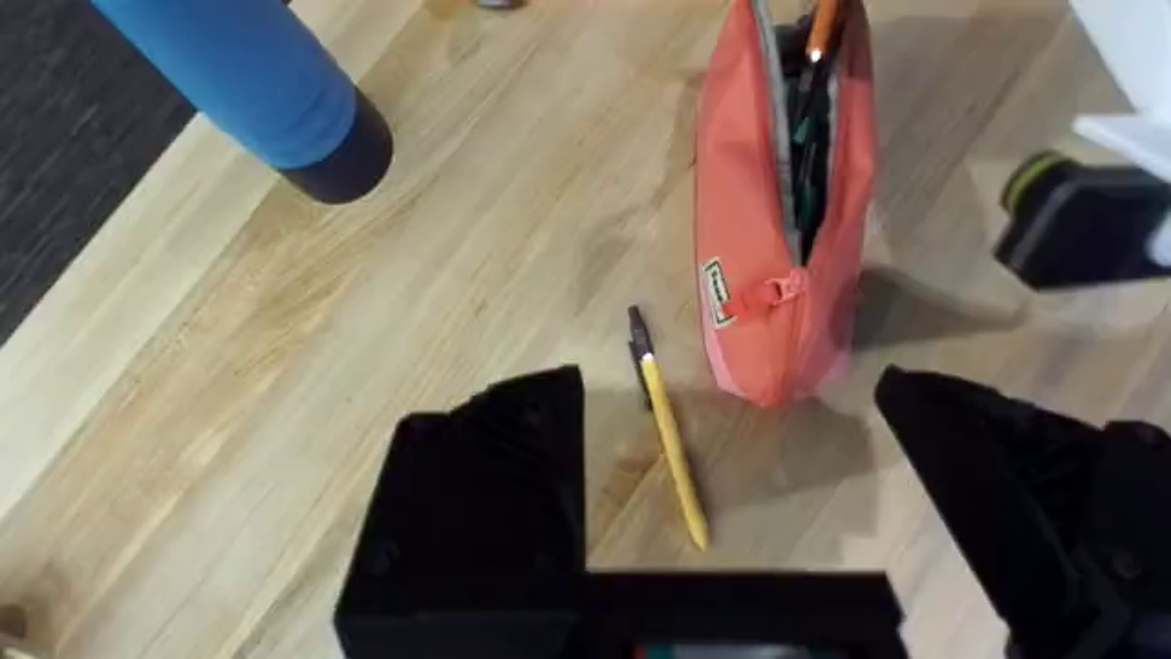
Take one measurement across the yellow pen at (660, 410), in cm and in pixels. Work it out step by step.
Actual size ≈ 14.7 cm
Endpoints: (629, 308), (703, 550)
Size in the image = √((703 - 629)² + (550 - 308)²) = 253 px
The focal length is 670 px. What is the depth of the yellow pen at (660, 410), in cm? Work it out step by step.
Depth = focal length · actual size / size in the image = 670 · 14.7 / 253 = 38.9 cm
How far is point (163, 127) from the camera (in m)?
1.472
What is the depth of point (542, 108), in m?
0.448
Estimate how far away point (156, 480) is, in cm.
42.9
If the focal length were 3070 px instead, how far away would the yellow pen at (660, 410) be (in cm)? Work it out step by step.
Depth = focal length · actual size / size in the image = 3070 · 14.7 / 253 = 178.4 cm
